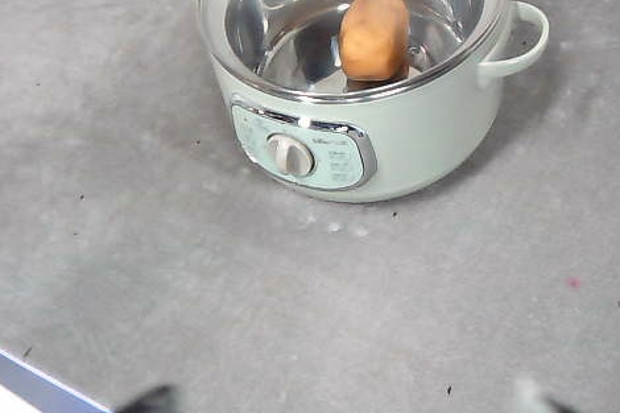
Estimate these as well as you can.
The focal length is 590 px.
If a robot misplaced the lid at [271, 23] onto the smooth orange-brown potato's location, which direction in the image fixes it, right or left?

Left

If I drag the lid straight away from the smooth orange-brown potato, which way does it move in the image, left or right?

Left

